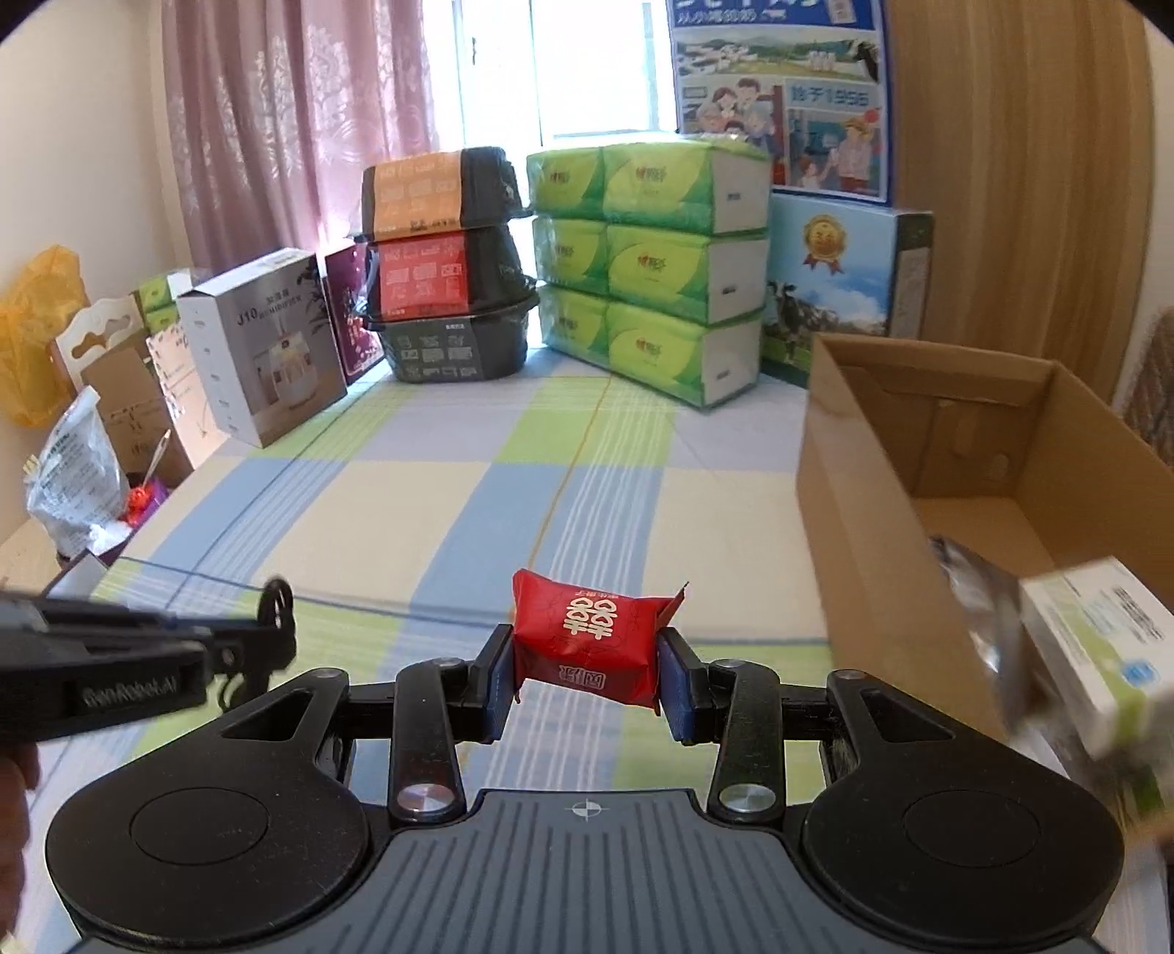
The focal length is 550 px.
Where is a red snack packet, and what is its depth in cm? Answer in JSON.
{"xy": [593, 641], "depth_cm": 13.1}
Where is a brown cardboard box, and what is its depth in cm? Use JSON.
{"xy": [992, 452], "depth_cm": 34.1}
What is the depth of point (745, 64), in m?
0.388
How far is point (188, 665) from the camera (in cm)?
11.7
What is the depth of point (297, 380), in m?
0.533
